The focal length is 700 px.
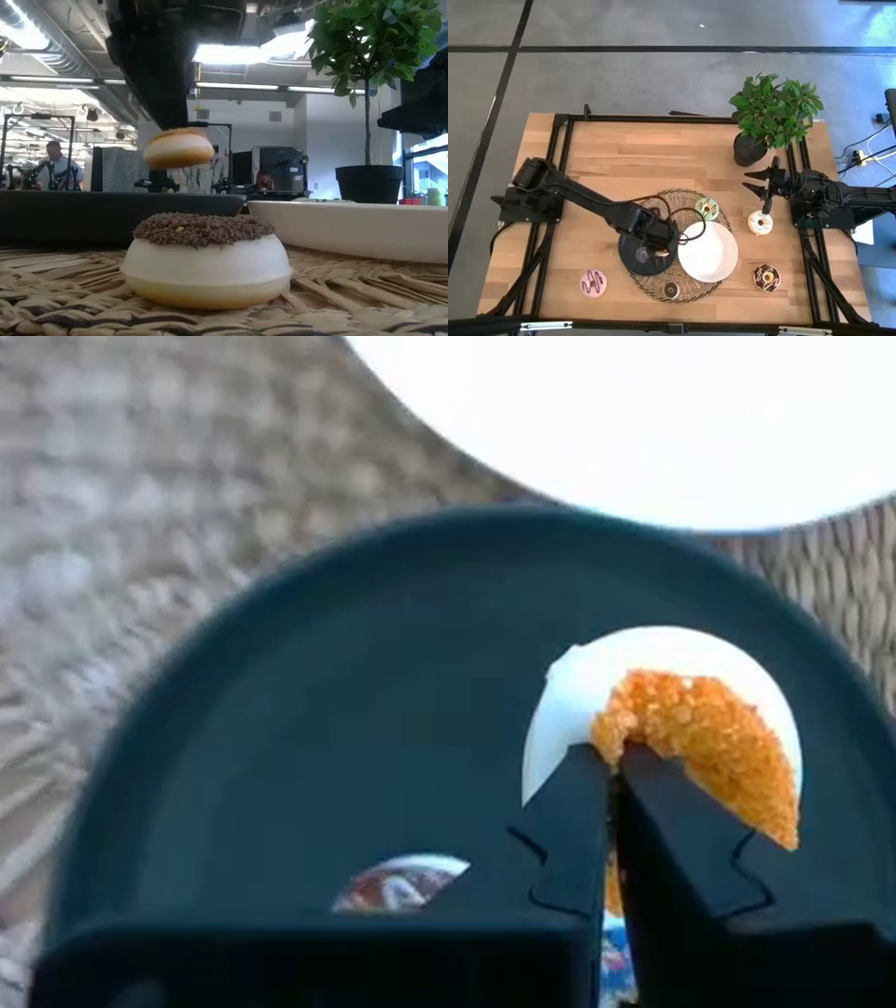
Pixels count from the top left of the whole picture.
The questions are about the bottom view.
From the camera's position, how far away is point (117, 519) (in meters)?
0.181

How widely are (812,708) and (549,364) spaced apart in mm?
105

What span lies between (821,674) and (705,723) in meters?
0.067

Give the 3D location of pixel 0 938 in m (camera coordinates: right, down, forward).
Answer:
(-0.108, 0.065, 0.188)

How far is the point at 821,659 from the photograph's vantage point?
0.148 m

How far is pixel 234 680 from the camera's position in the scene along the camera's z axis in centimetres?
15.8

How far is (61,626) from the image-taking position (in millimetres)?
183

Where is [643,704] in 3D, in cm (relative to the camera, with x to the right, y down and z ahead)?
(3.0, 0.5, 10.3)

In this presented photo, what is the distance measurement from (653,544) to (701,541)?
0.013 metres

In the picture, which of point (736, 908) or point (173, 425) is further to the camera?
point (173, 425)

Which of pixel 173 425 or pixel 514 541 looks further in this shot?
pixel 173 425

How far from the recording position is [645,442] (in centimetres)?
16.1

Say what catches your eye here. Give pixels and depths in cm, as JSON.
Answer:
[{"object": "orange-iced donut", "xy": [679, 742], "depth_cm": 10.3}]

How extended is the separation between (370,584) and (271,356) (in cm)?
6.8

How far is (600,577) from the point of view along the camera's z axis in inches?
6.11

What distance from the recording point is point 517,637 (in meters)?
0.164

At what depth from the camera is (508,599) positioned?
0.159 meters

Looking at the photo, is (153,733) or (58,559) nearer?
(153,733)
